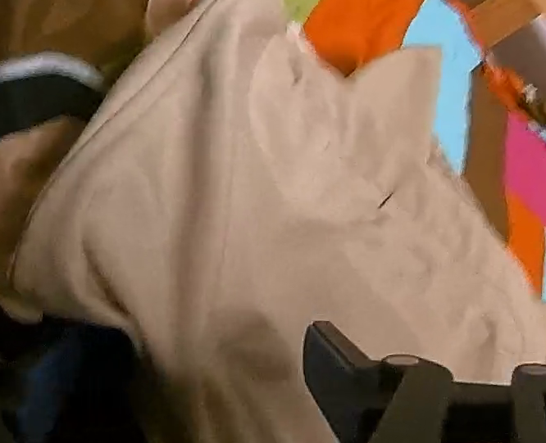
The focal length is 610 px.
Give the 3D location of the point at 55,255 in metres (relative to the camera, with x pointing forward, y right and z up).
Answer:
(0.132, -0.049, -0.008)

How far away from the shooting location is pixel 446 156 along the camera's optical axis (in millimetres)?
401

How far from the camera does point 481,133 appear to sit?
492 millimetres

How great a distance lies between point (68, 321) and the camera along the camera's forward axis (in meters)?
0.137

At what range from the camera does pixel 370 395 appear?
0.112m

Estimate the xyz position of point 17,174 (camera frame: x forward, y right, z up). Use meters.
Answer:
(0.163, -0.073, 0.013)

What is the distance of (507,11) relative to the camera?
1.803ft

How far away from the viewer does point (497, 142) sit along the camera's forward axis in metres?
0.509

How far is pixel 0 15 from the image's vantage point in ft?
0.485

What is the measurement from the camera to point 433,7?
19.45 inches

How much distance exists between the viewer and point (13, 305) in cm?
14.5

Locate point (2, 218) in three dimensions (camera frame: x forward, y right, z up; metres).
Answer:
(0.153, -0.073, 0.000)
